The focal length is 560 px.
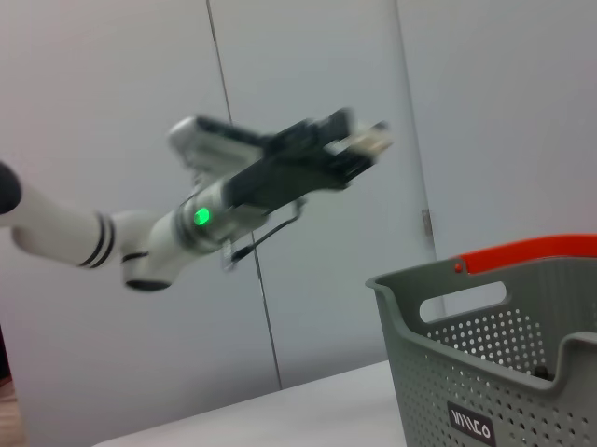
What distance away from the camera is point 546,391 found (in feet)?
1.129

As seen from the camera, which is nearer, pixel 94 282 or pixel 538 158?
pixel 538 158

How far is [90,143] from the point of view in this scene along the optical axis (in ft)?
2.990

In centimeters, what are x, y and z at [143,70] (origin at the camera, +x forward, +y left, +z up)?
(91.5, 25.9, 25.0)

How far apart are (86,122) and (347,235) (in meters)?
0.463

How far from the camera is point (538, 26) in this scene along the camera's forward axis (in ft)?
2.328

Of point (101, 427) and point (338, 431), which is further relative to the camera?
point (101, 427)

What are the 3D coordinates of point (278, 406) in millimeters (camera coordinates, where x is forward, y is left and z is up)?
(815, 37, -261)

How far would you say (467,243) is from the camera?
88.9 centimetres

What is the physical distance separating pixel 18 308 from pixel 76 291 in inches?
3.65

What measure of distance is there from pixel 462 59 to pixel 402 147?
181mm

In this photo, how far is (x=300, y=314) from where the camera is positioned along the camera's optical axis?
96.9 centimetres

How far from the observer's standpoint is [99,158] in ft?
2.999

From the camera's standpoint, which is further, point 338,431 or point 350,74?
point 350,74

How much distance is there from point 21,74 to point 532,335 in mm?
826

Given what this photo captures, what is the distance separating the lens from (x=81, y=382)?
0.934 metres

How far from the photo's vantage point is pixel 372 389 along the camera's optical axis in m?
0.814

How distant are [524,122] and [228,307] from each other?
542 millimetres

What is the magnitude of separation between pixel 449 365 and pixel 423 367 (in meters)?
0.046

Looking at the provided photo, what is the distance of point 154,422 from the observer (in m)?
0.948

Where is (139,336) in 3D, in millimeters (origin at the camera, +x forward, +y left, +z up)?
(940, 273, -185)
